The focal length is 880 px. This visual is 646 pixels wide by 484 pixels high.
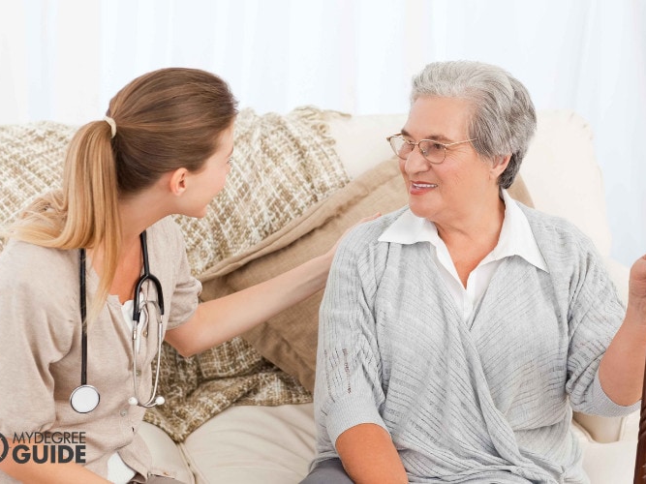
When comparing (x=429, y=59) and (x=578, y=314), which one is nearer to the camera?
(x=578, y=314)

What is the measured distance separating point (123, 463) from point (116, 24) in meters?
1.83

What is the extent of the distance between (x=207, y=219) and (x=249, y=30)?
1092 mm

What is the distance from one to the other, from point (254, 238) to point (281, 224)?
8 centimetres

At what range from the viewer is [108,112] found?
4.94ft

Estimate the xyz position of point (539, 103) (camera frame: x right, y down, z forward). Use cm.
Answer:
(86, -55, 349)

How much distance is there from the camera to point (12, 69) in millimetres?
2986

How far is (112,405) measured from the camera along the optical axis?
157cm

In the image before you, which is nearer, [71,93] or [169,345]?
[169,345]

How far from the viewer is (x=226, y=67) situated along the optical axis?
10.3 ft

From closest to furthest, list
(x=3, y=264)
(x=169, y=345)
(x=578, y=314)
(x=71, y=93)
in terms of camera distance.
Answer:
(x=3, y=264) → (x=578, y=314) → (x=169, y=345) → (x=71, y=93)

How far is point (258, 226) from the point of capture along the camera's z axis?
7.42 feet

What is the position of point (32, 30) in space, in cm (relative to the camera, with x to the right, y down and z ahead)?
(-99, -72, 300)

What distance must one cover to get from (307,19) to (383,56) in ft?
1.02

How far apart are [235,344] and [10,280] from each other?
1.01 meters

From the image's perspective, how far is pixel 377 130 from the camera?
242cm

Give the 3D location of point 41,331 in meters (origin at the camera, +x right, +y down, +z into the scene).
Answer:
(-0.45, 0.14, 1.40)

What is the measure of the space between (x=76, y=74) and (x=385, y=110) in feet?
3.67

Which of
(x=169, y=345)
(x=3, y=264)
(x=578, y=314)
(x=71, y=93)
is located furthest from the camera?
(x=71, y=93)

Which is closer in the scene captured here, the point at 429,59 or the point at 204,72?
the point at 204,72

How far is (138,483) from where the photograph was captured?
1.65m

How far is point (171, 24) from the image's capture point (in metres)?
3.05

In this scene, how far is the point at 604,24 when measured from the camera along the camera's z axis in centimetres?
346
